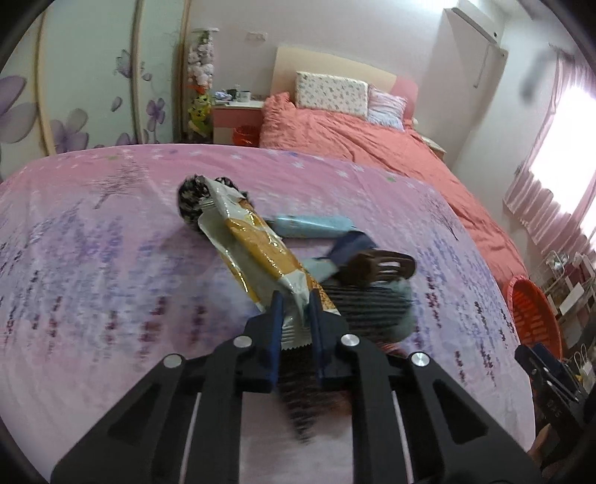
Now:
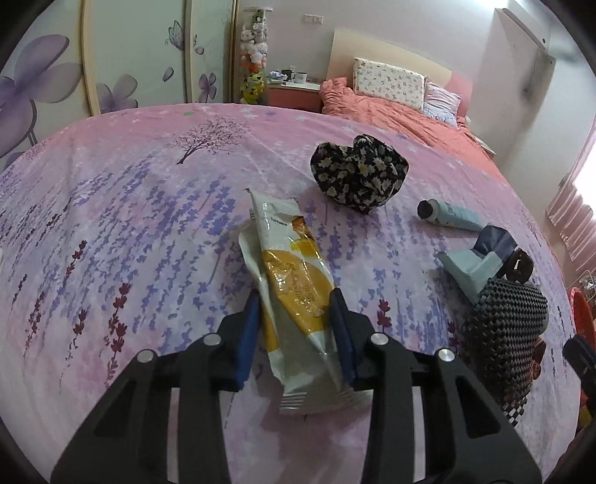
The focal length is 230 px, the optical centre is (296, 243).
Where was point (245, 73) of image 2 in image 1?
[192, 95]
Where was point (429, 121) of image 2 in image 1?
[372, 127]
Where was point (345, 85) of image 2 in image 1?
[287, 100]
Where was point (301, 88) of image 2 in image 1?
[245, 106]
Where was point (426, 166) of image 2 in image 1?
[305, 180]
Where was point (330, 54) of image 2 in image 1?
[273, 70]
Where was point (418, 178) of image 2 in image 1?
[285, 194]
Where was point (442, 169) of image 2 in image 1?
[326, 180]
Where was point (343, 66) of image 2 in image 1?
[286, 80]
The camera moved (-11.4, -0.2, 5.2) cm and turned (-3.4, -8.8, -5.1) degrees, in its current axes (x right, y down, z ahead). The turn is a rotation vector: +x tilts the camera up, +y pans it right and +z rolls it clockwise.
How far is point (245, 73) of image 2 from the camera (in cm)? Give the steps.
Match in image 1: (192, 95)
Lens distortion: too large to triangulate
Depth ≈ 156.8 cm
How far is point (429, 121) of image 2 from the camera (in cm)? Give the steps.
Match in image 1: (372, 127)
Lens distortion: too large to triangulate
Depth ≈ 144.0 cm
